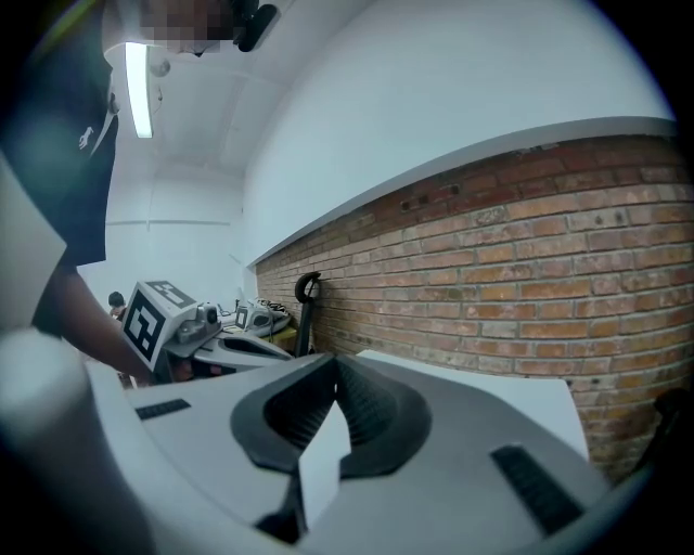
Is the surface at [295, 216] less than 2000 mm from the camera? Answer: yes
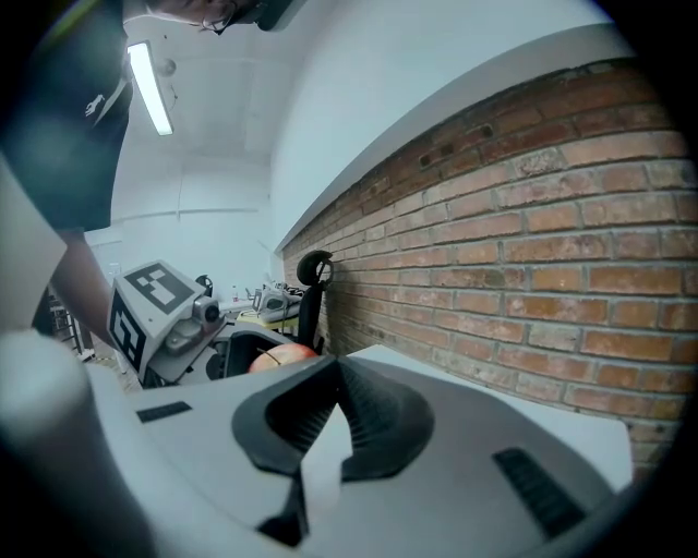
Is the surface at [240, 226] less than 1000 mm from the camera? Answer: no
